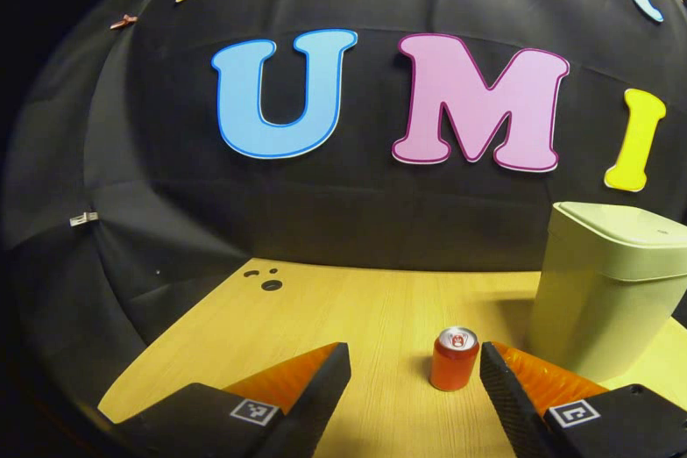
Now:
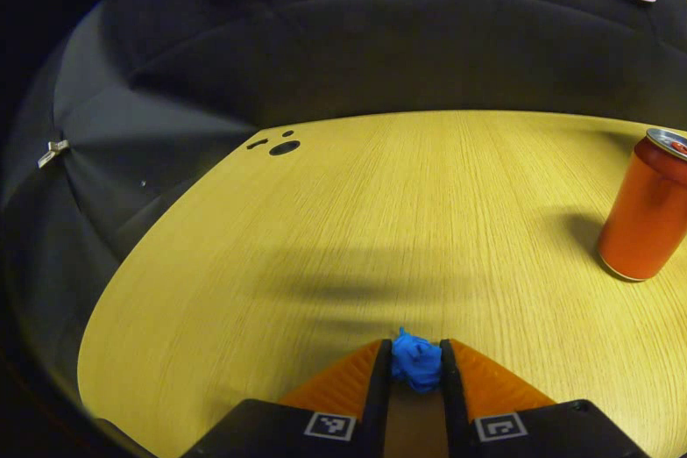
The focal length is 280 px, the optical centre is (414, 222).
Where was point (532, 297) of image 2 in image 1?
[387, 392]
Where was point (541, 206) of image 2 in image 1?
[412, 351]
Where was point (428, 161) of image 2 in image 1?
[360, 315]
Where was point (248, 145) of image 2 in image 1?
[244, 272]
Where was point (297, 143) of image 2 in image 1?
[280, 283]
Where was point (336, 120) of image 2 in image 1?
[310, 267]
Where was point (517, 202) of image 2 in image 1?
[399, 346]
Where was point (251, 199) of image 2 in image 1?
[257, 323]
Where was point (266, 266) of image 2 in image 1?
[271, 364]
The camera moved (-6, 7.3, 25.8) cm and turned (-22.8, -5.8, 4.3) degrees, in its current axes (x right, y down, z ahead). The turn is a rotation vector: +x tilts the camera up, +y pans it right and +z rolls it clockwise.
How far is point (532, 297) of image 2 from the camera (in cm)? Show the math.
Match in image 1: (387, 392)
Lens distortion: too large to triangulate
Depth by eye ≈ 16.1 cm
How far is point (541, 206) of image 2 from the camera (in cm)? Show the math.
Match in image 1: (412, 351)
Lens distortion: too large to triangulate
Depth by eye ≈ 23.4 cm
